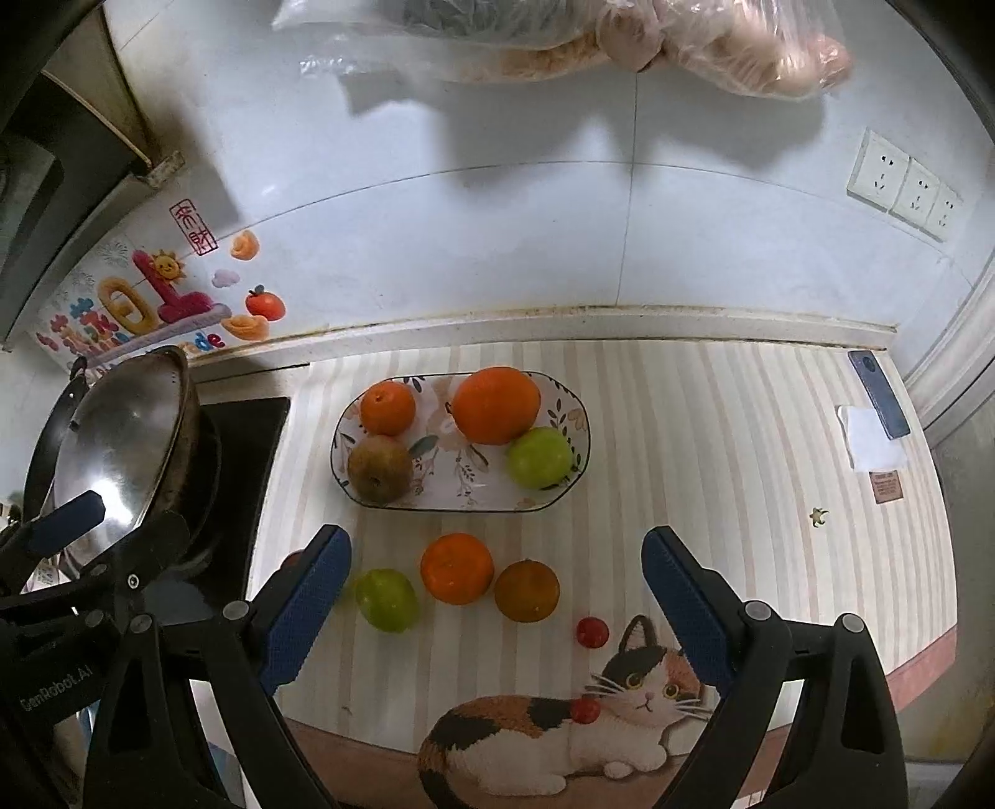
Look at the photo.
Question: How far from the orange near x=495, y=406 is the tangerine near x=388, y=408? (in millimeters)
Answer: Somewhere around 117 millimeters.

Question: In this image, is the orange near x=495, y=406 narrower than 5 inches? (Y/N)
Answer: Y

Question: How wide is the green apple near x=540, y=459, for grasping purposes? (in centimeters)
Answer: That'd be about 6.0 centimeters.

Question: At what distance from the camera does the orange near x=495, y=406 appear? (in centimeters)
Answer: Around 34.9 centimeters.

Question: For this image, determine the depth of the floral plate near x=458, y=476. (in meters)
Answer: That's 0.390 meters.

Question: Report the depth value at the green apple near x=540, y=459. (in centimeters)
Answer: Roughly 33.7 centimeters from the viewpoint.

